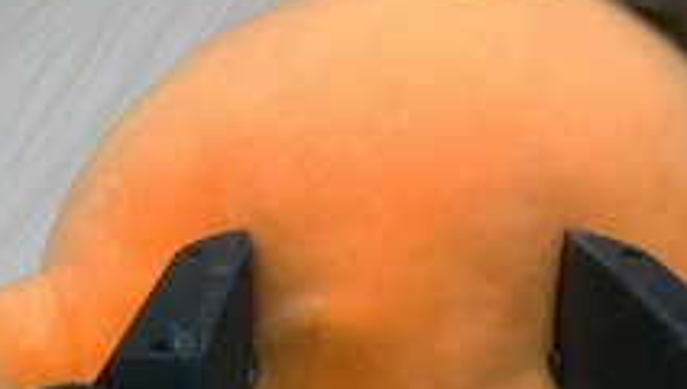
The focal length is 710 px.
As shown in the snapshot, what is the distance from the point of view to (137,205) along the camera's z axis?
0.101m

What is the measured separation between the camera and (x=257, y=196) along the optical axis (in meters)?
0.097

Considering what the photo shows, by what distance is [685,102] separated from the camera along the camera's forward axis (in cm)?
10.6

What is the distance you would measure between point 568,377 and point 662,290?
1.9 cm

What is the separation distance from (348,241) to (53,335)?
45 millimetres

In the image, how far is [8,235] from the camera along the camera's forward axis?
255 millimetres

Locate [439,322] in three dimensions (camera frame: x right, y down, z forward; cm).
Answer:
(1.3, 1.7, 9.1)

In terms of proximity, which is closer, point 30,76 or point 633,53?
point 633,53

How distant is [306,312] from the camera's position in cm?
9.3

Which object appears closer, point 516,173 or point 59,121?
point 516,173

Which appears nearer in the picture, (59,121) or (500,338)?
(500,338)

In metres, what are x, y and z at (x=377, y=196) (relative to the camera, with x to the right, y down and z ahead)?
(0.005, 0.000, 0.095)

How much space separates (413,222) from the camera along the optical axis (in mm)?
94

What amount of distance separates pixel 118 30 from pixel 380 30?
0.881 feet

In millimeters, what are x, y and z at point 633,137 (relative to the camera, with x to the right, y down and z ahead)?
(41, -8, 99)

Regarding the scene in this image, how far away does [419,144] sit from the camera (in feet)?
0.315

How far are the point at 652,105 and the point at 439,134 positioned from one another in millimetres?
32

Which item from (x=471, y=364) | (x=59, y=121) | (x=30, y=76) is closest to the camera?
(x=471, y=364)

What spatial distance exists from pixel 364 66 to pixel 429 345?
0.128ft

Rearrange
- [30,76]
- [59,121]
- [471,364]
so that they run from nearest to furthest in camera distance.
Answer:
[471,364]
[59,121]
[30,76]

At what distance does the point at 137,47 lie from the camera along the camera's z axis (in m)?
0.324

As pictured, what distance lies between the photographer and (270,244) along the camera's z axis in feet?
0.315
